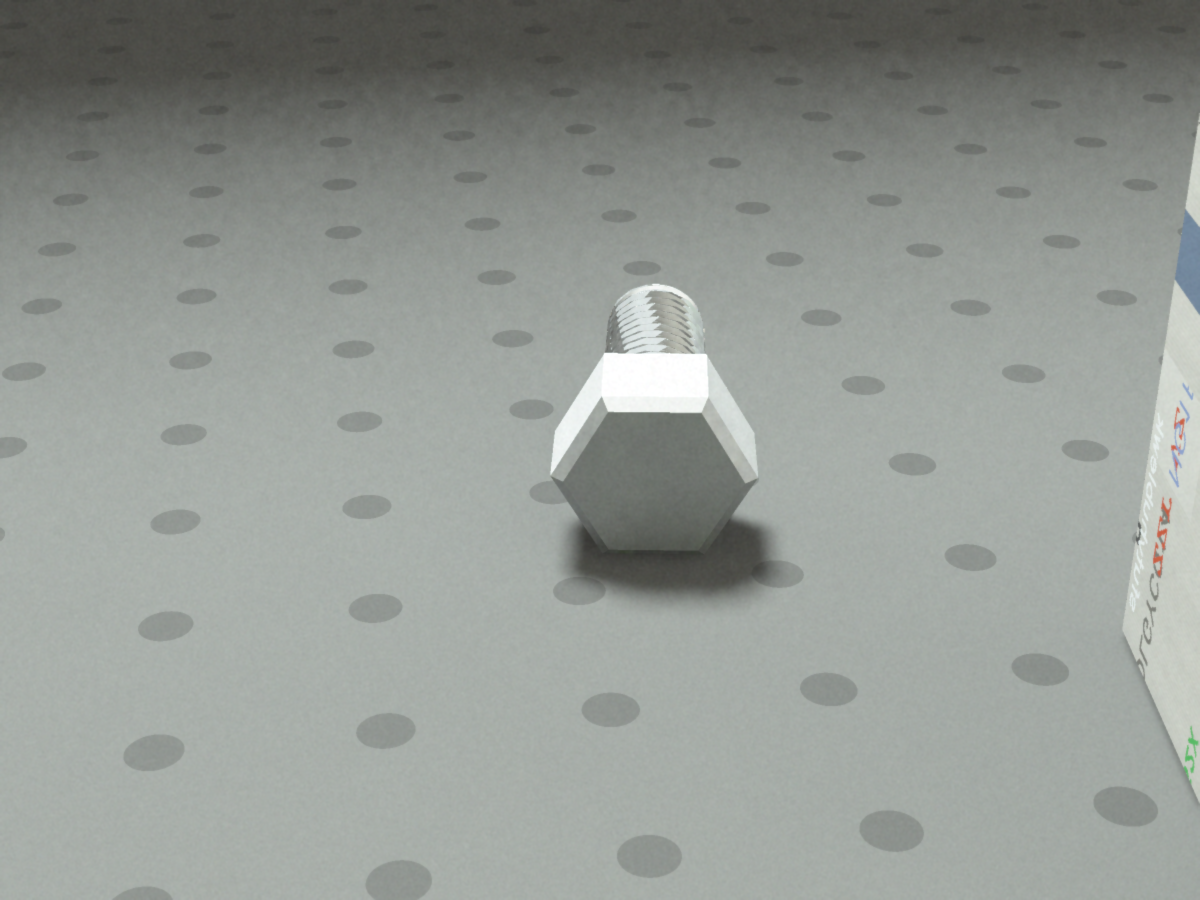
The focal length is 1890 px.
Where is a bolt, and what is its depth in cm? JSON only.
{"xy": [654, 434], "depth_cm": 25.6}
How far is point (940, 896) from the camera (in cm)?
20.4
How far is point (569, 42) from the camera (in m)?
0.49
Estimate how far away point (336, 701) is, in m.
0.24
